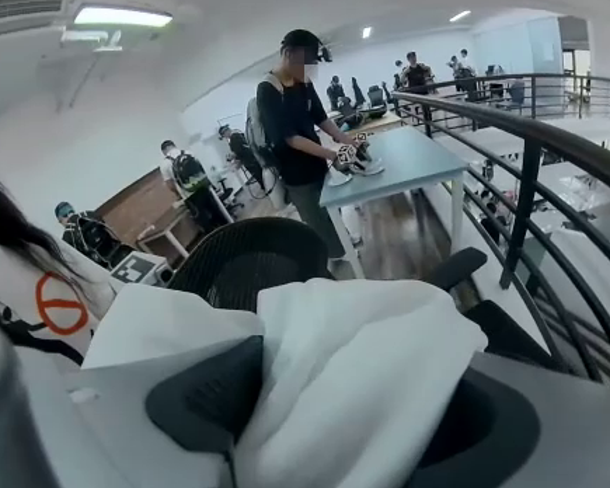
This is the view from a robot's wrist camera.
Tell me which of the spot at pixel (195, 69) and the spot at pixel (373, 254) is more distant from the lens. Use a full sentence.
Of the spot at pixel (195, 69) and the spot at pixel (373, 254), the one farther from the camera is the spot at pixel (195, 69).

Report the depth value at the spot at pixel (369, 262). In m, please. Use a full sentence.
The camera depth at the spot at pixel (369, 262) is 1.73 metres.

Between the spot at pixel (373, 227) and the spot at pixel (157, 121), what's closest to the camera? Use a full sentence.
The spot at pixel (373, 227) and the spot at pixel (157, 121) differ in depth, and the closer of them is the spot at pixel (373, 227).

Depth of the spot at pixel (187, 225) from the viewer? In m, please. Use a full sentence.
From where the picture was taken, the spot at pixel (187, 225) is about 3.33 metres away.

Range to the spot at pixel (159, 135)? In m, please. Use a full sentence.
The spot at pixel (159, 135) sits 3.14 metres from the camera.

What is the Euclidean distance between the spot at pixel (187, 225) and the spot at pixel (369, 262)? In m, please. Use a full sentence.
Measured point to point, the spot at pixel (187, 225) and the spot at pixel (369, 262) are 2.98 metres apart.

